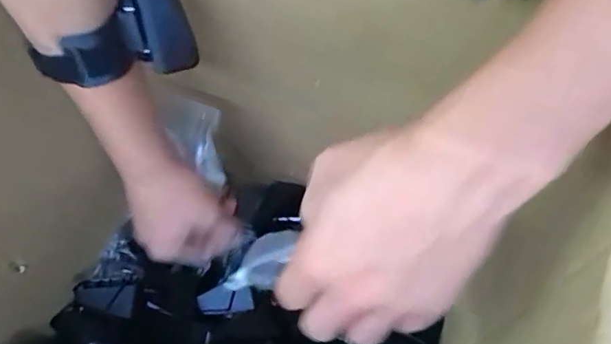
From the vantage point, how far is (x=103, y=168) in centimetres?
50.1

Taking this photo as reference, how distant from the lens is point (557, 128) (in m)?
0.212

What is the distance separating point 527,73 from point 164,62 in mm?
232

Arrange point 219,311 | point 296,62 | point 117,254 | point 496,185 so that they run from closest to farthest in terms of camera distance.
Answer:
point 496,185, point 296,62, point 219,311, point 117,254

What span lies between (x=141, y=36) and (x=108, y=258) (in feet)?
1.015

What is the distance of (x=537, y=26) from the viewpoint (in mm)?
218

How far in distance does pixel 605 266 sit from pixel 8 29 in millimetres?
373

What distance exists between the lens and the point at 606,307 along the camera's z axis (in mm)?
196

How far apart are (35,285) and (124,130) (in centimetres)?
21.5

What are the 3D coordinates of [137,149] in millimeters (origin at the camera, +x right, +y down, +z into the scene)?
(-122, -16, 376)

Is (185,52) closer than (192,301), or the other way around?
(185,52)

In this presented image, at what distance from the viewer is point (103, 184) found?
510 millimetres

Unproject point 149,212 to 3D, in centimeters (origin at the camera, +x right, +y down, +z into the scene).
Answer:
(-12.5, 3.2, 41.2)

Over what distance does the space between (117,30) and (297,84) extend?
5.94 inches

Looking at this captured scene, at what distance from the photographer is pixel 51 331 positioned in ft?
1.706

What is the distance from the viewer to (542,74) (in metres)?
0.211

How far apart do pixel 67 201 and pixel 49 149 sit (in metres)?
0.064

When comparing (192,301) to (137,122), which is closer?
(137,122)

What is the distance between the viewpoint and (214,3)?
0.403 m

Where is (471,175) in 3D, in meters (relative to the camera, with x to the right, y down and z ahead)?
(0.065, 0.002, 0.215)

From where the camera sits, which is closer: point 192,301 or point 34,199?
point 34,199

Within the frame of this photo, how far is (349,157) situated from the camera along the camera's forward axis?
24.3cm

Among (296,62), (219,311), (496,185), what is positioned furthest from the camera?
(219,311)
